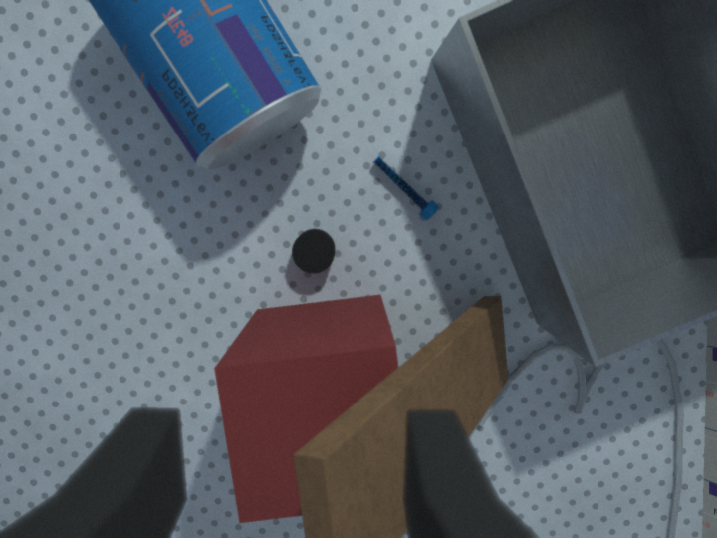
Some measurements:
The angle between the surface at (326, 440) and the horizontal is 90 deg.
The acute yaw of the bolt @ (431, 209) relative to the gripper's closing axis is 43 deg.
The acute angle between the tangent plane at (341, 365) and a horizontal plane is 0 deg.
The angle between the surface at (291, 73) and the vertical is 41 deg.
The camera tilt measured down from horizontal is 82 deg.
